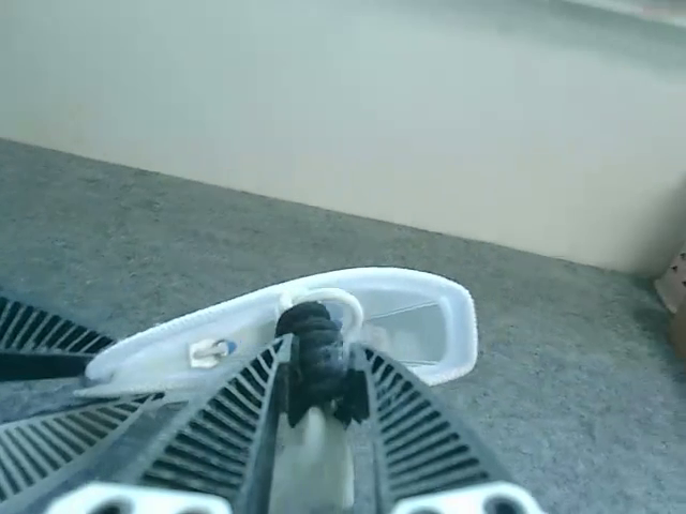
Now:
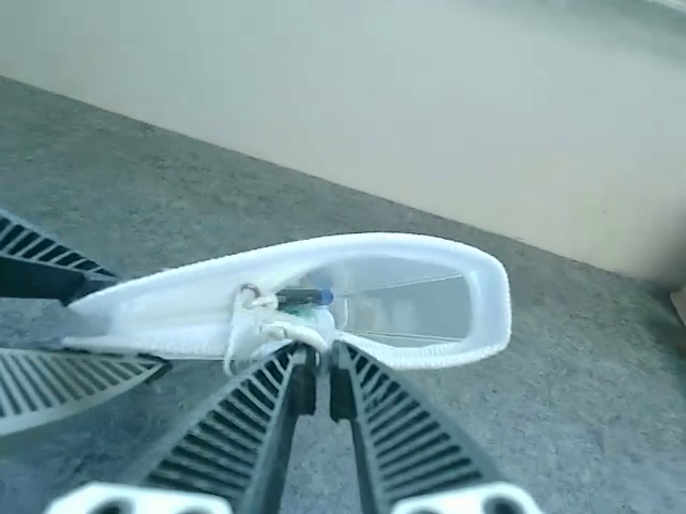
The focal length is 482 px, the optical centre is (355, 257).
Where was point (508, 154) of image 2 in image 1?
[483, 165]
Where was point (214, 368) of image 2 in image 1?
hidden
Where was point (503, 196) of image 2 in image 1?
[483, 205]
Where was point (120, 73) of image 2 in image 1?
[108, 126]
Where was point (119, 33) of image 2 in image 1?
[104, 90]
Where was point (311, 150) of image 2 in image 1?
[295, 180]
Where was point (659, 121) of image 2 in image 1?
[622, 120]
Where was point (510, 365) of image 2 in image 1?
[500, 368]
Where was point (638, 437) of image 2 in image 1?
[629, 424]
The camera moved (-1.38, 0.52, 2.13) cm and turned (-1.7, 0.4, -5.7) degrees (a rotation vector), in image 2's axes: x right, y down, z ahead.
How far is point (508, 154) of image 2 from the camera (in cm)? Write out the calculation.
Match in image 1: (483, 165)
Lens distortion: small
Without the rotation = (483, 165) rotated by (1.7, -0.4, 5.7) degrees = (489, 163)
Disparity in x = 489 − 508 = -19 px
Pixels from centre = 489 − 355 = 134 px
Depth = (focal length × move right − pixels from centre × move ahead) ÷ disparity = (482 × (-1.38) − 134 × 2.13) ÷ (-19) = (-665.16 − 285.42) ÷ (-19) = -950.58 ÷ (-19) = 50.0 cm
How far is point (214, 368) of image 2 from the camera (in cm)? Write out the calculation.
Match in image 1: hidden, so can't triangulate
Depth ≈ 30.4 cm
